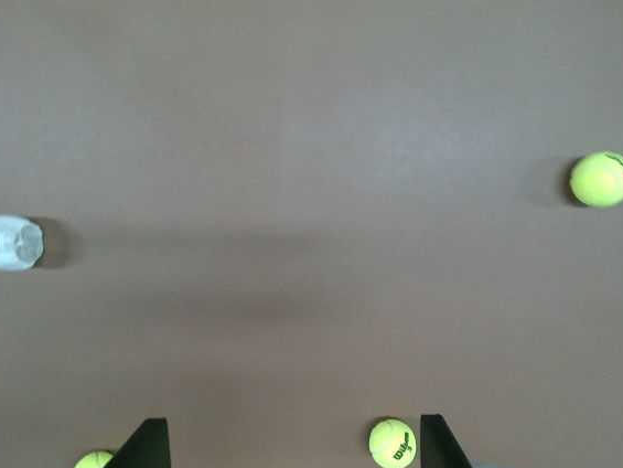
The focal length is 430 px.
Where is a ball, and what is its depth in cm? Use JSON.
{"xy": [601, 182], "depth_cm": 51.2}
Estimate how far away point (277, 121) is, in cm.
56.7
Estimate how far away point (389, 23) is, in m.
0.534
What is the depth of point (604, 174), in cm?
50.9
